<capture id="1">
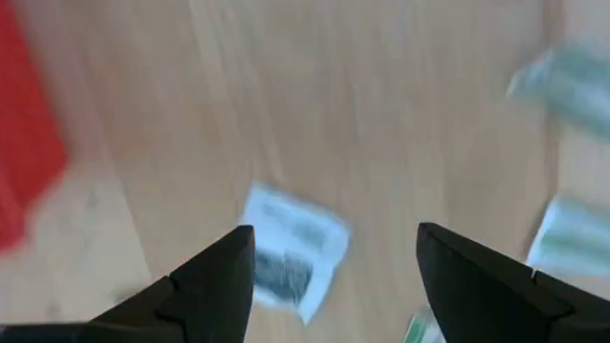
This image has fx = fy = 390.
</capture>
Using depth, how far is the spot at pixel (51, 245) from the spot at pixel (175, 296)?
0.141m
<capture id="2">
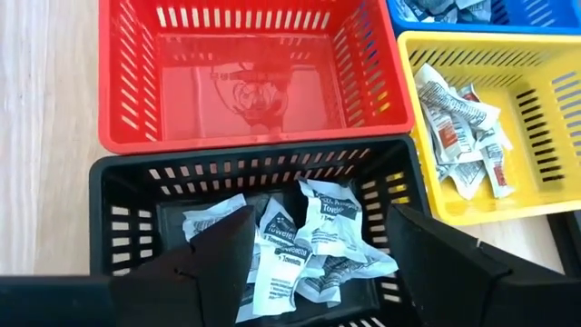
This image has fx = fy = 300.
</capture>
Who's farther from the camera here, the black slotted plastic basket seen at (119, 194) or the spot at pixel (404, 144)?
the spot at pixel (404, 144)
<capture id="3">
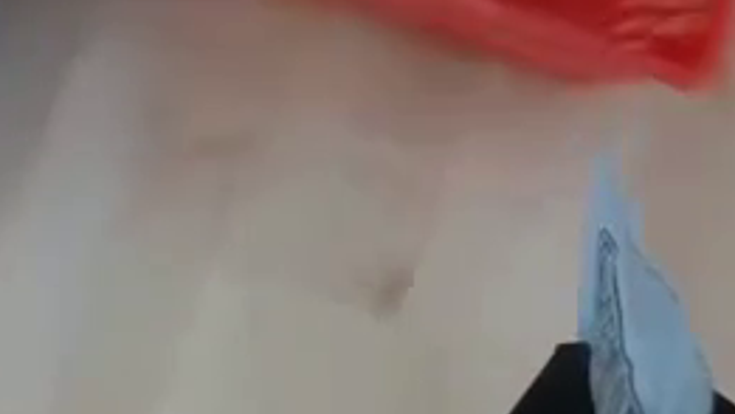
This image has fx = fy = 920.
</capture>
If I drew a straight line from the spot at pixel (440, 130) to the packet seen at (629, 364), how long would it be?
0.154m
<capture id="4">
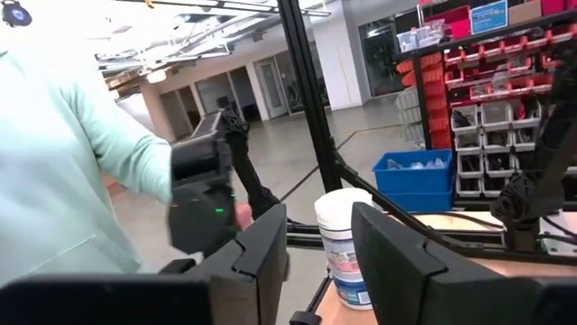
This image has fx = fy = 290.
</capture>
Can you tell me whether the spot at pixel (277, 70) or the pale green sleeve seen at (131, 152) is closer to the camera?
the pale green sleeve seen at (131, 152)
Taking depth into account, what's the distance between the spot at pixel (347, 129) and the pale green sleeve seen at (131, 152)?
4.600m
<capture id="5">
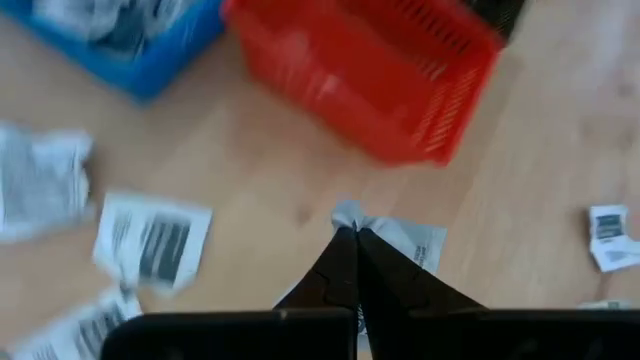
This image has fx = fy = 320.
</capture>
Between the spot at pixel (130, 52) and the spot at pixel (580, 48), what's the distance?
0.417m
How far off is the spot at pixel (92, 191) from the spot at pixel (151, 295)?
0.066m
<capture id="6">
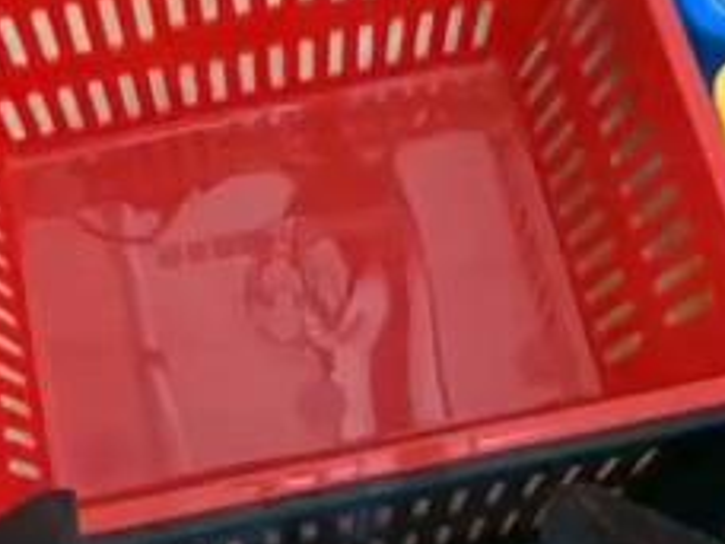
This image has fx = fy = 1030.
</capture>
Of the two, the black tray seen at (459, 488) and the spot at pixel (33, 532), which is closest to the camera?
the spot at pixel (33, 532)
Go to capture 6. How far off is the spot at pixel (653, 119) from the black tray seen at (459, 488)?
0.081m
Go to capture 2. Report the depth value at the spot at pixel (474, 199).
0.214m
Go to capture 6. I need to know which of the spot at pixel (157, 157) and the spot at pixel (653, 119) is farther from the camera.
the spot at pixel (157, 157)
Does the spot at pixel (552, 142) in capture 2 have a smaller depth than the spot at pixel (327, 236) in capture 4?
yes
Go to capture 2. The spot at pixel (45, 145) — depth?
0.168m
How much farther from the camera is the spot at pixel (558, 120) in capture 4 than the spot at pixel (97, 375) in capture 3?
0.191m
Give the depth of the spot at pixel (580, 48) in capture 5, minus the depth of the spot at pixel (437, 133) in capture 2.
0.131m
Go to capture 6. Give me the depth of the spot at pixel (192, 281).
0.237m
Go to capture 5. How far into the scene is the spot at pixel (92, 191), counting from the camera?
0.178m
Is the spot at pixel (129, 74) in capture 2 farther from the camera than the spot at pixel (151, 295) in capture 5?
no
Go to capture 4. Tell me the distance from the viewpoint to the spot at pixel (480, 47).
1.782m
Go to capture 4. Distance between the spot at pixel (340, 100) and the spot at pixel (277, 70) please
1.426m
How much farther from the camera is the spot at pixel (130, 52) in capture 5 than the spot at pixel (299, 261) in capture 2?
0.035m
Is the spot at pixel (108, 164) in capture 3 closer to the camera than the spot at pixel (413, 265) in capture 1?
no
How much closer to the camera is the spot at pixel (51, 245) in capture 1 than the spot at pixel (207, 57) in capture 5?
0.044m
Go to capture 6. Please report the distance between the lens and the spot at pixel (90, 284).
0.234m
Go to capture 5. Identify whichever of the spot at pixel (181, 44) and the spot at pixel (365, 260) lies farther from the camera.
the spot at pixel (181, 44)
